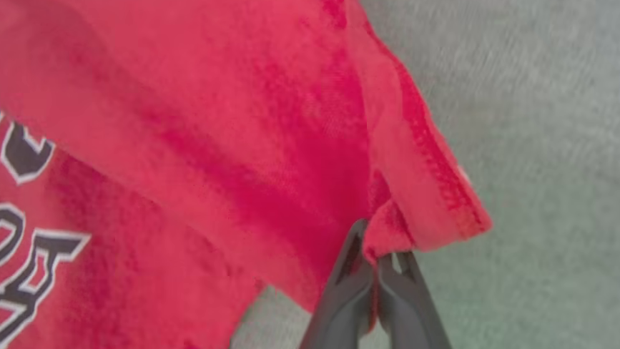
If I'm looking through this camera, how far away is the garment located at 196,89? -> around 13.5 cm
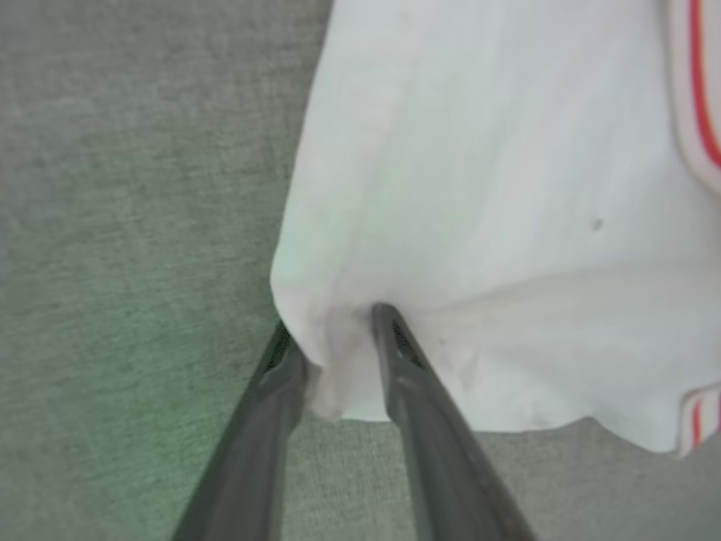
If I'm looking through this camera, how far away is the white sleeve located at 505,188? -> around 7.9 cm
